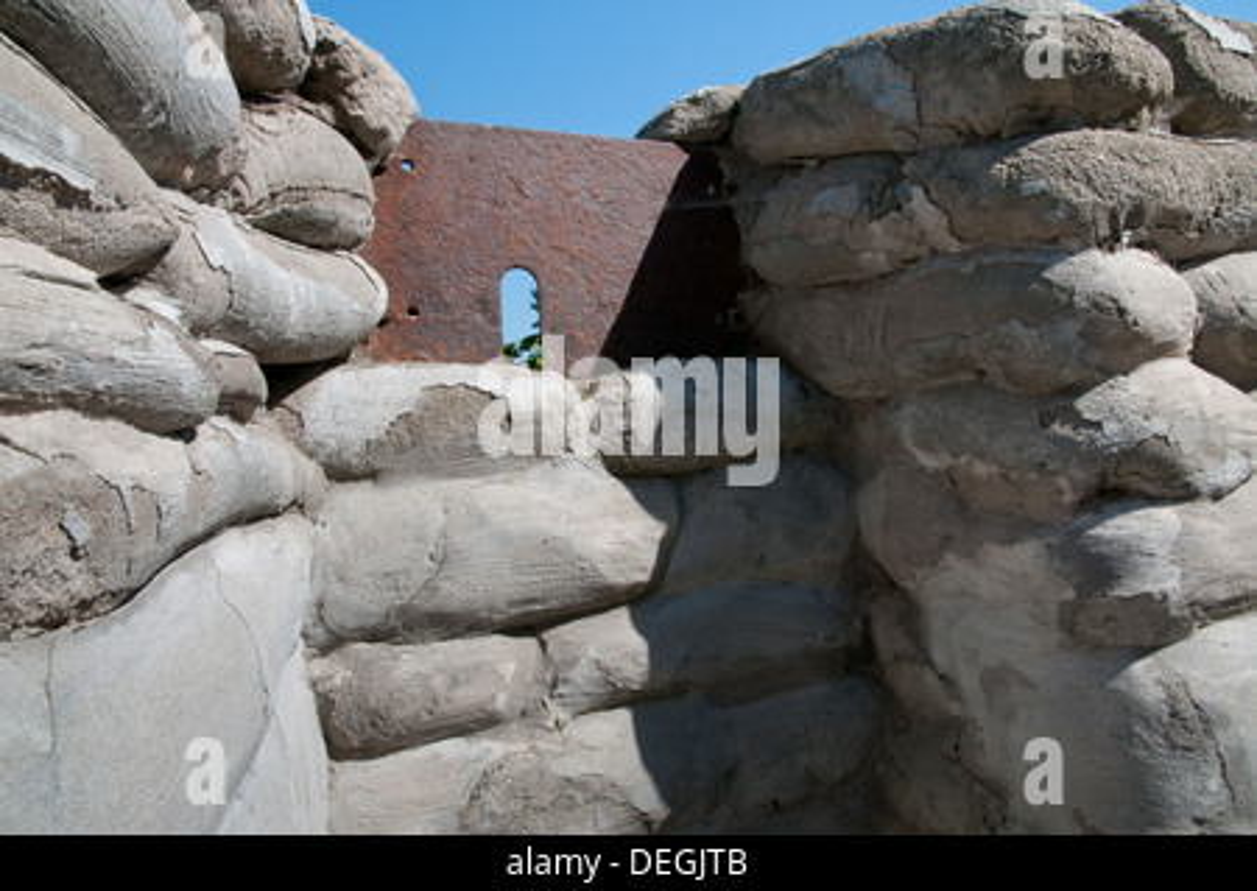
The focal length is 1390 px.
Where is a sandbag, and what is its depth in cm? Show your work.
Location: (984, 325)
Endpoints: (761, 336), (1191, 308)
Size in pixels = sqrt((1191 - 761)^2 + (336 - 308)^2) = 431 px
Physical size ≈ 54.0 cm
Depth = focal length * physical size / size in pixels = 1390 * 54.0 / 431 = 174.2 cm
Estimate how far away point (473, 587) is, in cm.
169.3
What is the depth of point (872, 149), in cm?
186.3
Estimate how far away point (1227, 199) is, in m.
1.810
